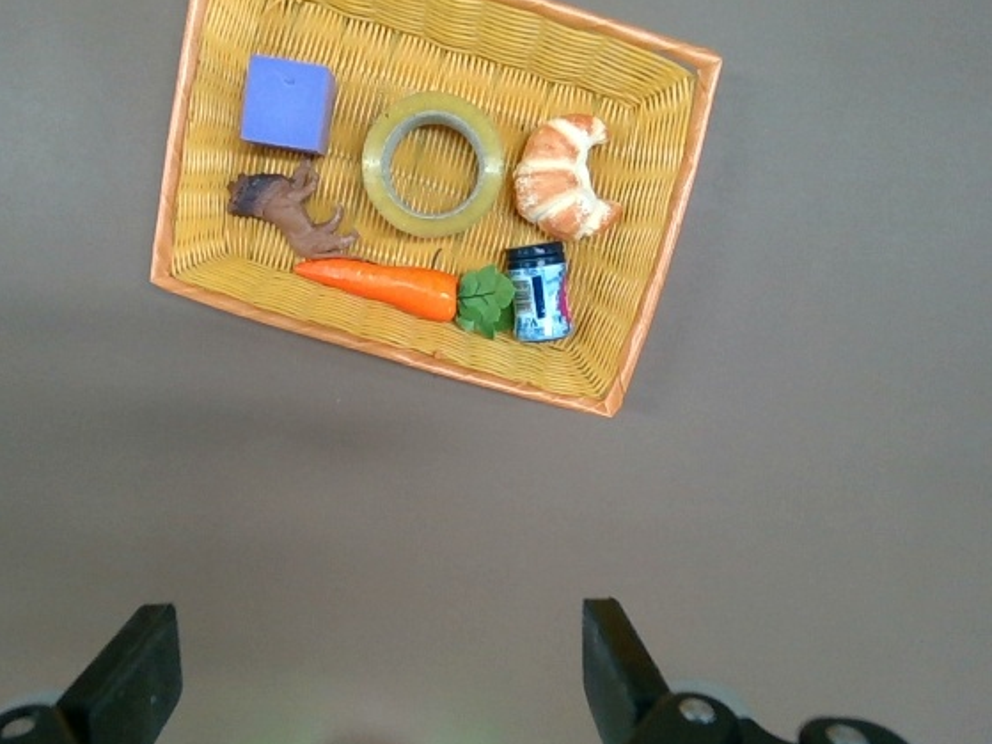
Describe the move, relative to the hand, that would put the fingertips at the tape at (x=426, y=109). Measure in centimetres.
right 1.3 centimetres, up 21.1 centimetres, forward 39.6 centimetres

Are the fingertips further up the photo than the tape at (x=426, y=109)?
no

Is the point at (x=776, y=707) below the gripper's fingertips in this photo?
yes

